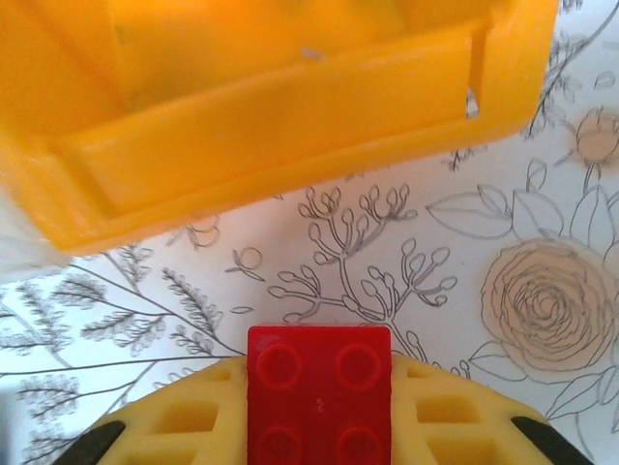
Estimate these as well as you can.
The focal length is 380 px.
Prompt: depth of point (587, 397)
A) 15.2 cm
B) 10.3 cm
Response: B)

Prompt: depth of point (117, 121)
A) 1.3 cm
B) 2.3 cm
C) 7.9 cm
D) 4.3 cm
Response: C)

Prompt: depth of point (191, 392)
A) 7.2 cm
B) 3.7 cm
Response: A)

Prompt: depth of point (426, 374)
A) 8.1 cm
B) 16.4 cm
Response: A)

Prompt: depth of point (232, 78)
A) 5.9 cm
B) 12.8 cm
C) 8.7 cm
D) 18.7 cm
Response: B)

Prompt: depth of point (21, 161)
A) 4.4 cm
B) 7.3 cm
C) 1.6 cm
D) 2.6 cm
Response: B)

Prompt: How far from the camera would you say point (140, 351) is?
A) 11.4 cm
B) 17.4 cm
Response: A)

